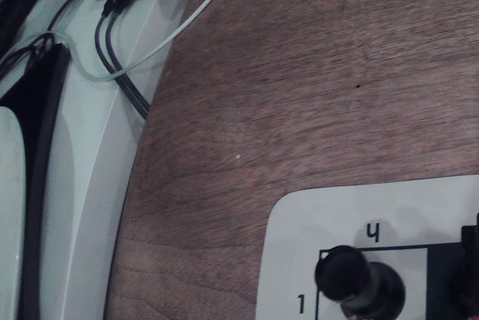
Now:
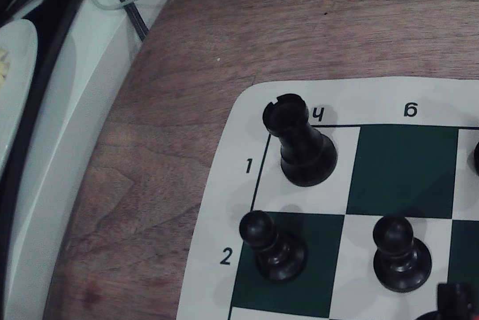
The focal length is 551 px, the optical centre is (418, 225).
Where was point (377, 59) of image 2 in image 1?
[431, 150]
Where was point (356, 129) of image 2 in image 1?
[422, 251]
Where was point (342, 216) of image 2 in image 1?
out of view
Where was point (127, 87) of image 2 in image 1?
[136, 192]
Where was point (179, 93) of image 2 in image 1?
[199, 203]
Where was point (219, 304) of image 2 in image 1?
out of view
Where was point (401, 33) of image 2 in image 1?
[453, 110]
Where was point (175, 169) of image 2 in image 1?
[215, 304]
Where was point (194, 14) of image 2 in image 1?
[197, 92]
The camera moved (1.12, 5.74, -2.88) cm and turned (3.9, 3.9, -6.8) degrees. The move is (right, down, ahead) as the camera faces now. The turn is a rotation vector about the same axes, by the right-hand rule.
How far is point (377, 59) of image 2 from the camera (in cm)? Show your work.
In image 1: (431, 150)
Lens distortion: too large to triangulate
Depth ≈ 22.5 cm
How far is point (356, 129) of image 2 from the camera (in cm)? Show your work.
In image 1: (422, 251)
Lens distortion: small
Without the rotation = (422, 251) rotated by (-3.9, -3.9, 6.8) degrees = (379, 287)
Shift in y = 287 - 129 = 158 px
Pixels from centre = 287 - 225 = 62 px
Depth = (focal length · move down - pixels from centre · move ahead) / shift = (551 · 5.74 - 62 · (-2.88)) / 158 = (3162.74 - (-178.56)) / 158 = 3341.3 / 158 = 21.1 cm
